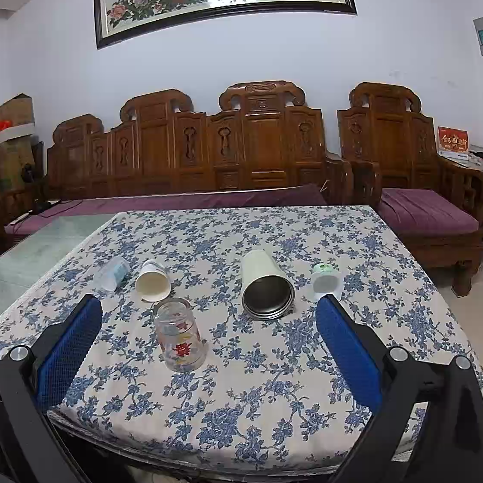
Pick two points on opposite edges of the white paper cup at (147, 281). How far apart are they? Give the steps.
Physical size ≈ 7.1 cm
Opposite edges: (134, 286), (167, 275)
Apparent size = √((167 − 134)² + (286 − 275)²) = 35 px
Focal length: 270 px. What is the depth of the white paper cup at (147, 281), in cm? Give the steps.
Depth = focal length × physical size / apparent size = 270 × 7.1 / 35 = 54.8 cm
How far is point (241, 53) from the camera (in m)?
1.40
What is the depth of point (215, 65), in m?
1.46
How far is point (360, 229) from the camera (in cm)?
69.4
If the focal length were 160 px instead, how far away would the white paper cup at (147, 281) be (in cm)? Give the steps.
Depth = focal length × physical size / apparent size = 160 × 7.1 / 35 = 32.5 cm
